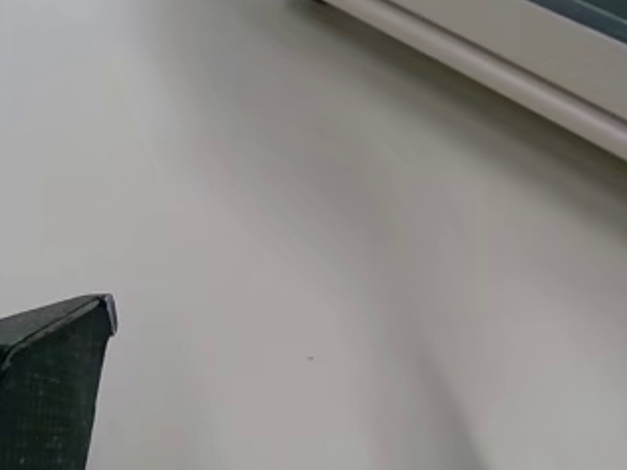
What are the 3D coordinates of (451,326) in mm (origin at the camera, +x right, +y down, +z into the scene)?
(30, 20, 171)

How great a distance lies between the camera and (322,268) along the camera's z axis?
18.8cm

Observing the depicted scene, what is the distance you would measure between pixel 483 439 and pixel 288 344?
1.82 inches

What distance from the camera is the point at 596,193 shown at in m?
0.20

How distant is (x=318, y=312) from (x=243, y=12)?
15.2 centimetres

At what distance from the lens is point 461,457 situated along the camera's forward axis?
14.6 centimetres

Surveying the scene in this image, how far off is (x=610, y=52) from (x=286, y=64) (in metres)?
0.12

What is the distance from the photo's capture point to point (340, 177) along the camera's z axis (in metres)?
0.21

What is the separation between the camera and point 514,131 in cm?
22.5

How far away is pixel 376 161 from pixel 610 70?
0.07 metres

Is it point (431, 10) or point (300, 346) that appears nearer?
point (300, 346)

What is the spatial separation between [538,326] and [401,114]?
0.296 ft

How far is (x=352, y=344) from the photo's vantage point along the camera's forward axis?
0.17 meters

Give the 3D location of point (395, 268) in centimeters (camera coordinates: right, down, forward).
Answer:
(2.0, 0.8, 18.7)

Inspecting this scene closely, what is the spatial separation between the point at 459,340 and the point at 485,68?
7.3 cm

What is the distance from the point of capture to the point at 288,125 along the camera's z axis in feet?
0.77

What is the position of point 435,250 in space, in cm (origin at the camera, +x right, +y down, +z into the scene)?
(3.0, 0.4, 19.0)

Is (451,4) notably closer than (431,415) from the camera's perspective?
No

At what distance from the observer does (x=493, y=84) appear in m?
0.20

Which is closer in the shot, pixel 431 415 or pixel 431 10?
pixel 431 415

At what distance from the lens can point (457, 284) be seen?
18.1 centimetres
